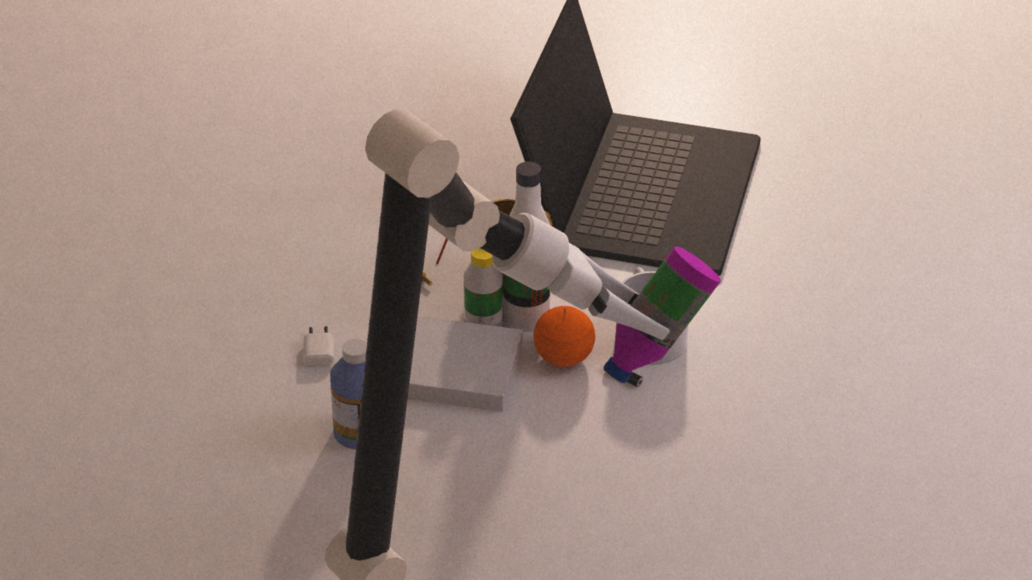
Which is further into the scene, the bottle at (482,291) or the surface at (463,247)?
The bottle at (482,291)

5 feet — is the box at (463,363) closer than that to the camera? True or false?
False

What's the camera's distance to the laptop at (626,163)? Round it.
Approximately 9 feet

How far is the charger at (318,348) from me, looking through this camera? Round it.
Approximately 8 feet

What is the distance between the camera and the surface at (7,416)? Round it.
Approximately 8 feet

